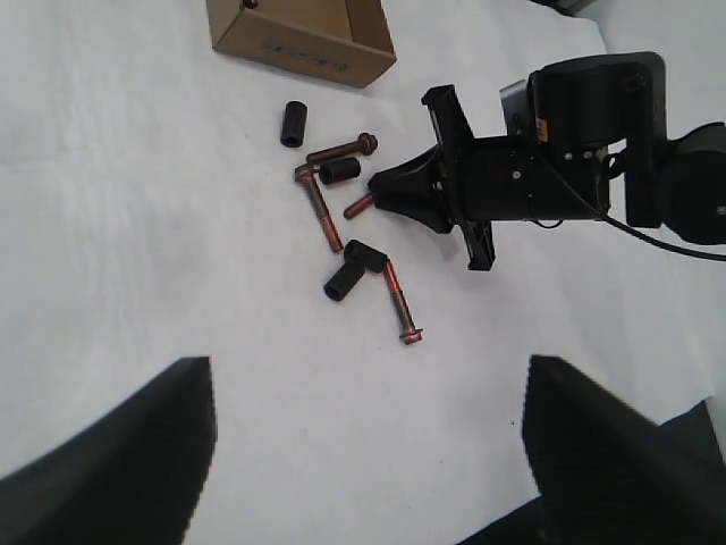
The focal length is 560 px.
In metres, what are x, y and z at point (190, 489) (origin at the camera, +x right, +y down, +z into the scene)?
(-0.032, 0.045, 0.105)

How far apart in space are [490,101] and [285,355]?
1.325 feet

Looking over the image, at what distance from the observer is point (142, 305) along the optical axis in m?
0.342

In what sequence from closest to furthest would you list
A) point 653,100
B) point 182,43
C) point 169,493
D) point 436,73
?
1. point 169,493
2. point 653,100
3. point 182,43
4. point 436,73

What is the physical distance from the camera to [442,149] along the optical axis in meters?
0.395

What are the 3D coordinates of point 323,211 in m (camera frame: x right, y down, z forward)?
(-0.032, -0.029, 0.438)

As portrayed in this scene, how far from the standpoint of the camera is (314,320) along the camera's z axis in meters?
0.415

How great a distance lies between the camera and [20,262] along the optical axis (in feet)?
1.013

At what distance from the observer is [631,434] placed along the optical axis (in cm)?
8.4

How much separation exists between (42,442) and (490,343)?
37.1 cm

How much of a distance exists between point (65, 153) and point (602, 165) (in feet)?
1.097

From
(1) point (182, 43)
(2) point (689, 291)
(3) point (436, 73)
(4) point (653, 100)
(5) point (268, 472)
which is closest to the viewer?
(4) point (653, 100)

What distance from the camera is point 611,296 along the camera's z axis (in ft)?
2.258

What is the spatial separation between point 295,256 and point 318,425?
12.3 centimetres

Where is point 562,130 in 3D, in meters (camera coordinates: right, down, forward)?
(0.123, -0.073, 0.350)

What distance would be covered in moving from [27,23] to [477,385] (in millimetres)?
431

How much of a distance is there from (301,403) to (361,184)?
0.192 metres

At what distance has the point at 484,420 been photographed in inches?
19.48

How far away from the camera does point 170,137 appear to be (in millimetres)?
385

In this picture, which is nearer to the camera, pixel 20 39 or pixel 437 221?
pixel 20 39

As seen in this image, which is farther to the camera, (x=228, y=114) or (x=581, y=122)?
(x=228, y=114)

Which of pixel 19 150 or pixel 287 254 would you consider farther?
pixel 287 254

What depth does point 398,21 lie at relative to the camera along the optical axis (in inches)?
22.82
